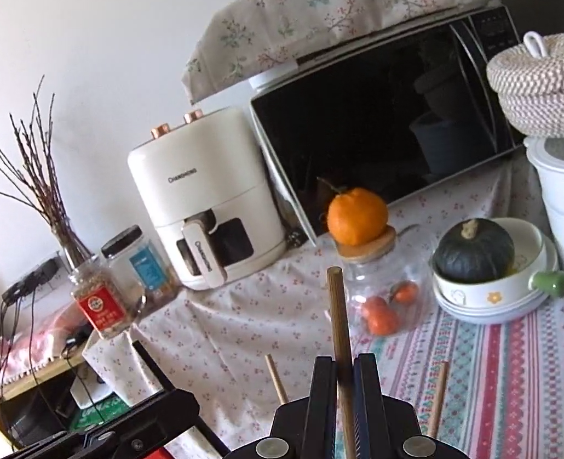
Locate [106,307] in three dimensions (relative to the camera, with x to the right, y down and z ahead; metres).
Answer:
(-0.350, 0.145, 0.737)

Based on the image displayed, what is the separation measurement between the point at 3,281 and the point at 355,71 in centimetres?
115.7

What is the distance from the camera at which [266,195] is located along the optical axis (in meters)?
0.735

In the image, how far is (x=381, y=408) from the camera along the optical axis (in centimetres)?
8.9

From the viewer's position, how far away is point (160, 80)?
2.891 ft

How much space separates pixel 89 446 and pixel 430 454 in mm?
135

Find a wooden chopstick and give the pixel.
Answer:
(339,326)

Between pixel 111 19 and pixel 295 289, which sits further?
pixel 111 19

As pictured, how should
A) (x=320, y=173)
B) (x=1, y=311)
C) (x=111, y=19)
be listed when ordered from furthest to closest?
(x=1, y=311) > (x=111, y=19) > (x=320, y=173)

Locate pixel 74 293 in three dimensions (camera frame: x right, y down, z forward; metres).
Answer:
(-0.421, 0.119, 0.730)

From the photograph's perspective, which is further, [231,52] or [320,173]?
[320,173]

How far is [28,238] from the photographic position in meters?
1.005

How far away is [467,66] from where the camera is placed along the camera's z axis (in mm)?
566

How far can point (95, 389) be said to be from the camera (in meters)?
0.833

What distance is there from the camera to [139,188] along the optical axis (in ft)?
2.355

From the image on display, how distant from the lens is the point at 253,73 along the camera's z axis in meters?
0.524

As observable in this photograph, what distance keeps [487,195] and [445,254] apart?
265 mm

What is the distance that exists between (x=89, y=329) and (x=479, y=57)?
37.36 inches
